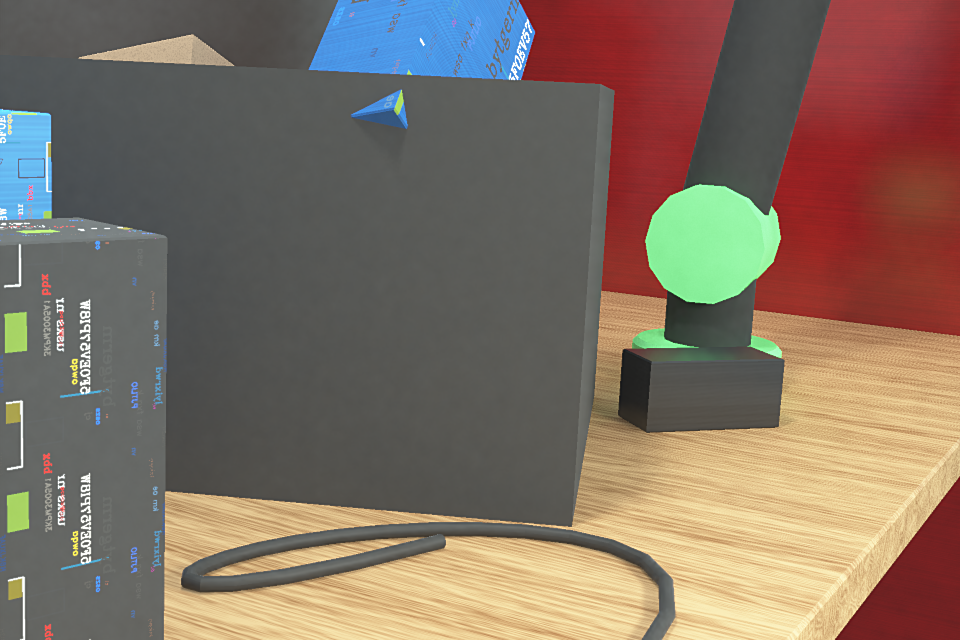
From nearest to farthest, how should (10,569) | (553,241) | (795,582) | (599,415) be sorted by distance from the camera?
(10,569) < (795,582) < (553,241) < (599,415)

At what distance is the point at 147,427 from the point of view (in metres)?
0.445

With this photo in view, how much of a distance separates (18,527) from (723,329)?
25.17 inches

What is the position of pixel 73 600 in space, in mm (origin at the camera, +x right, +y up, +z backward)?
(-137, -95, -435)

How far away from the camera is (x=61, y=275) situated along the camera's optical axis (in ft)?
1.357

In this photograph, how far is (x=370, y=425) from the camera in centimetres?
65.5

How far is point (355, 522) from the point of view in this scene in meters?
0.641

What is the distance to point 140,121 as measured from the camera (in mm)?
644

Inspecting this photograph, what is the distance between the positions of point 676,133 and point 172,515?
2.963 feet

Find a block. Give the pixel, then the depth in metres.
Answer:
(700,388), 0.851 metres

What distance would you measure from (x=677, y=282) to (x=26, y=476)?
61.2 cm

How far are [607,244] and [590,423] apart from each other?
625 millimetres

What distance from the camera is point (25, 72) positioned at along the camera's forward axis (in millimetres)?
647

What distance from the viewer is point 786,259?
4.475 feet

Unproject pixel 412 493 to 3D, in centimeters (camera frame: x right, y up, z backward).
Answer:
(-3.4, -8.8, -65.8)

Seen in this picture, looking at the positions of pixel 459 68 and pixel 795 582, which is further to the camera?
pixel 459 68

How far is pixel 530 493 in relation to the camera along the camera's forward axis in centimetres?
65.0

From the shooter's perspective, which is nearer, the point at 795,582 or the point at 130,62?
the point at 795,582
